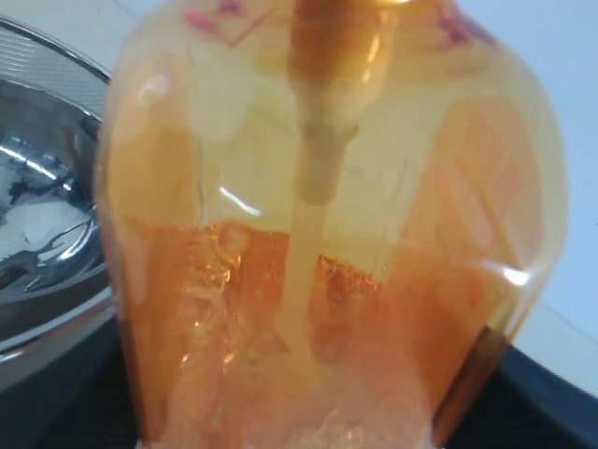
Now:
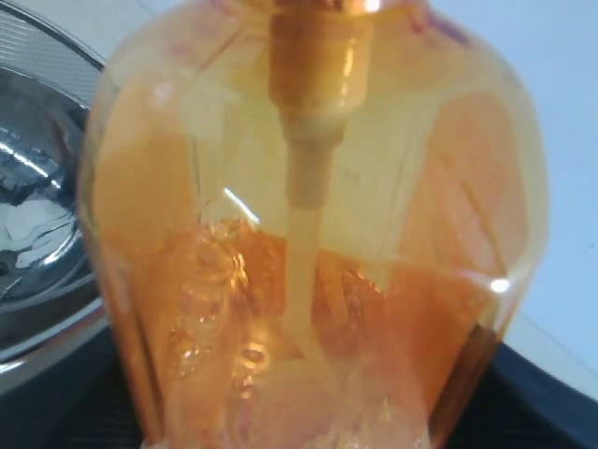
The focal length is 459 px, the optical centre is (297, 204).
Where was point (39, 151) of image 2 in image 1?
[51, 157]
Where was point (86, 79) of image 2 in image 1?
[91, 90]
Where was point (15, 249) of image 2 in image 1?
[33, 250]
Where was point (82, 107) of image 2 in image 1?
[91, 116]
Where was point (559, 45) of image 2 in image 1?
[547, 32]
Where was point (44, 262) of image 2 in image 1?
[60, 258]
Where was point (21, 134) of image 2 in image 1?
[32, 142]
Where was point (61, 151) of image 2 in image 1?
[72, 156]
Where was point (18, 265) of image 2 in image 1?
[37, 264]
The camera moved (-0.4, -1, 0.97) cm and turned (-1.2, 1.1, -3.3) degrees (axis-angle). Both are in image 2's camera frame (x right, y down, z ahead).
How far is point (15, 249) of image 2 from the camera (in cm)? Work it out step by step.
Same point in image 1: (33, 250)
Lens distortion: small
Corrected for the turn = (33, 250) rotated by (1.2, -1.1, 3.3) degrees = (20, 225)
Parallax in y = 225 - 249 = -24 px
Pixels from centre = 225 - 204 = 21 px
Depth = (focal length * move down - pixels from centre * move ahead) / parallax = (459 * (-1) - 21 * 0.97) / (-24) = (-459 - 20.37) / (-24) = -479.37 / (-24) = 20.0 cm
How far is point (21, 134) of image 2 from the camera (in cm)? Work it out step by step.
Same point in image 1: (32, 142)
Lens distortion: small
Corrected for the turn = (32, 142) rotated by (1.2, -1.1, 3.3) degrees = (24, 116)
Parallax in y = 116 - 134 = -18 px
Pixels from centre = 116 - 204 = -88 px
Depth = (focal length * move down - pixels from centre * move ahead) / parallax = (459 * (-1) - (-88) * 0.97) / (-18) = (-459 - (-85.36)) / (-18) = -373.64 / (-18) = 20.8 cm
